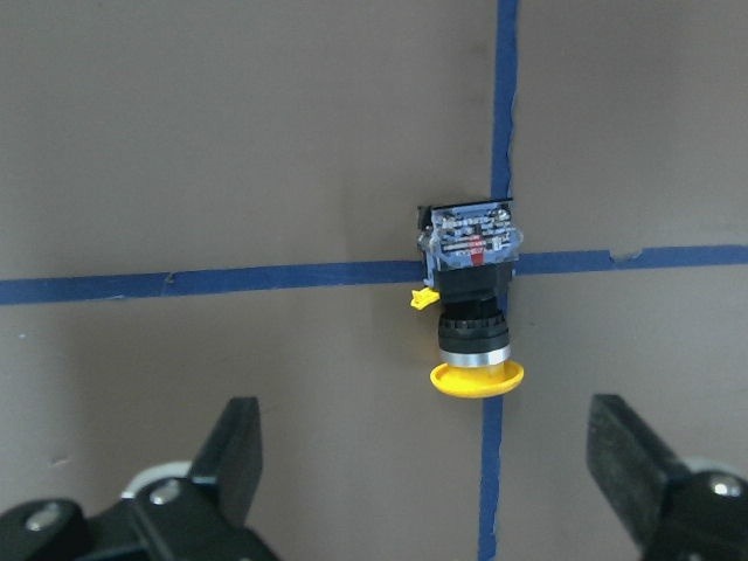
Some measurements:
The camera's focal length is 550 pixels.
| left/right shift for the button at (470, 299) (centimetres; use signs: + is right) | 2.1 |
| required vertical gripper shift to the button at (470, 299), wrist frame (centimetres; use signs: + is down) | -1.9 |
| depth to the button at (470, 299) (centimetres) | 21.4 |
